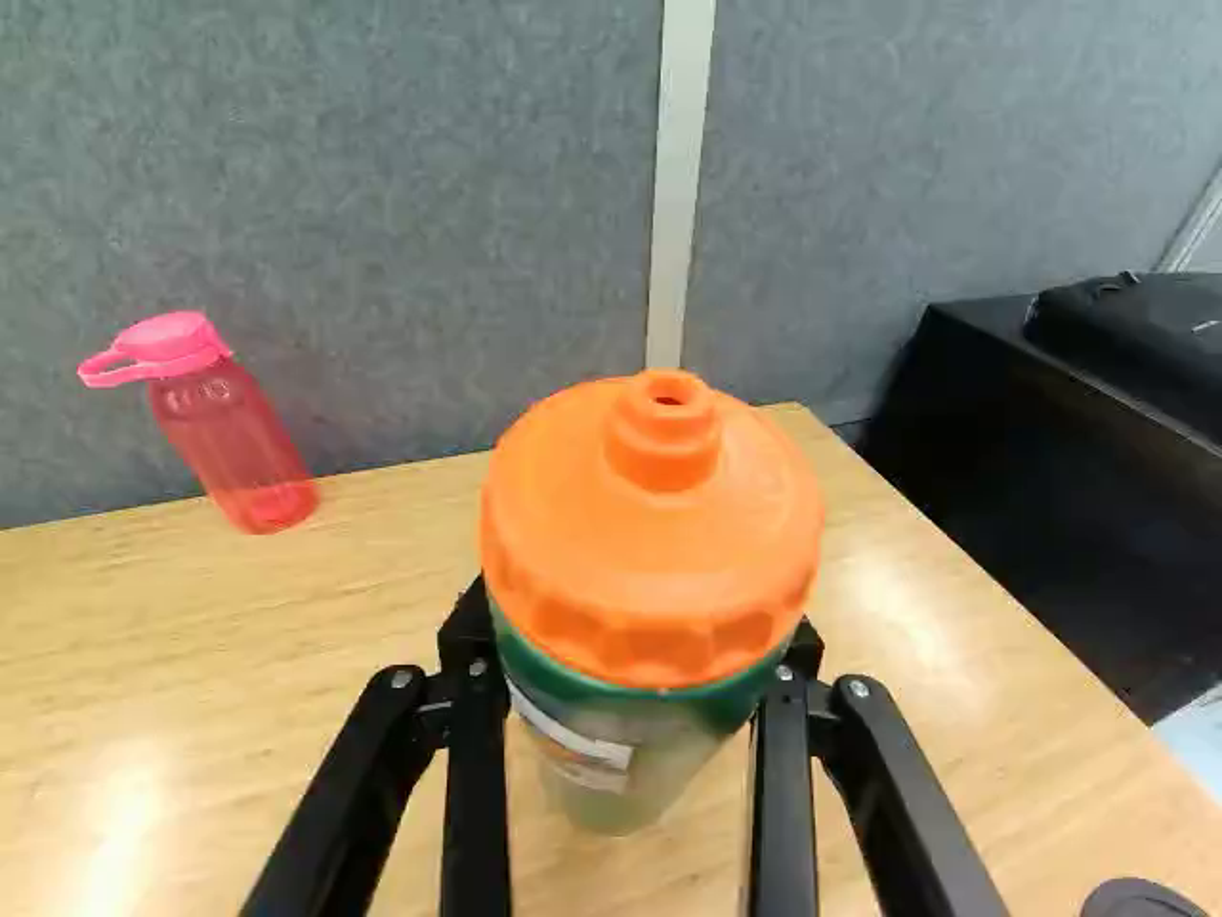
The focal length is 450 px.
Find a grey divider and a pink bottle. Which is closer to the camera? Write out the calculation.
Grey divider: at (909, 153), depth ≈ 44.8 cm
Pink bottle: at (214, 411), depth ≈ 31.3 cm
Compare the depths: 31.3 < 44.8
Answer: pink bottle
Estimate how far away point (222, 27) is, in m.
0.263
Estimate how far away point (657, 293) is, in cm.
46.1
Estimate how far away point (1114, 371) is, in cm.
42.8
